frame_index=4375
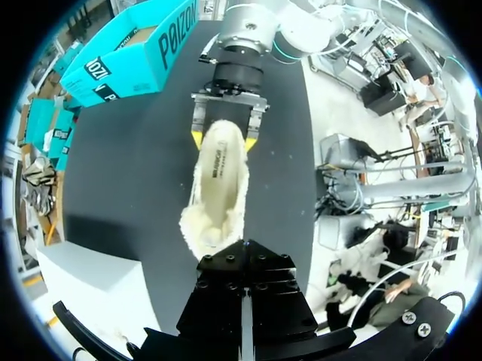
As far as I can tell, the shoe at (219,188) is twenty-nine centimetres from the camera.
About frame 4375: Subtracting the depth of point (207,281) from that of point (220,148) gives twenty-two centimetres.
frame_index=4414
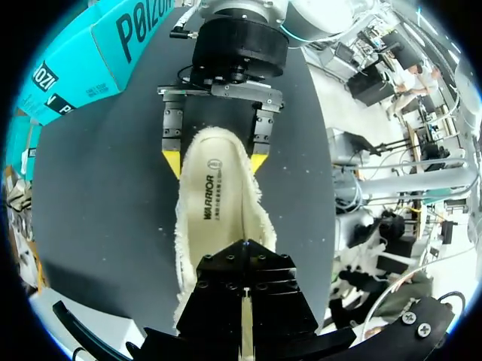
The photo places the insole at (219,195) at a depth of eighteen centimetres.
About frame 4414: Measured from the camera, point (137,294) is fifteen centimetres away.
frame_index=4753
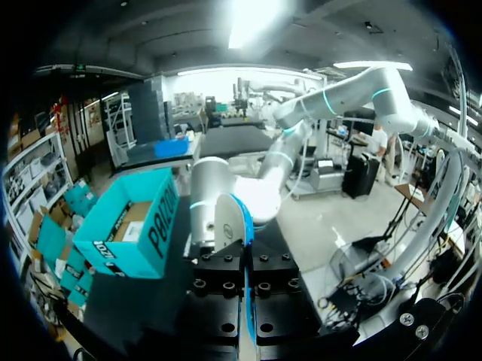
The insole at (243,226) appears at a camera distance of twelve centimetres.
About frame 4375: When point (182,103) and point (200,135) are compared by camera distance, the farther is point (182,103).
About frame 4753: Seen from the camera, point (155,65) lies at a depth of two hundred ninety-eight centimetres.
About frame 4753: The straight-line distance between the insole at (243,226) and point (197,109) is four hundred sixty-four centimetres.
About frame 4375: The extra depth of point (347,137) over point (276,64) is fifty-six centimetres.
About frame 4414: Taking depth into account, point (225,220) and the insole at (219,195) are three centimetres apart.
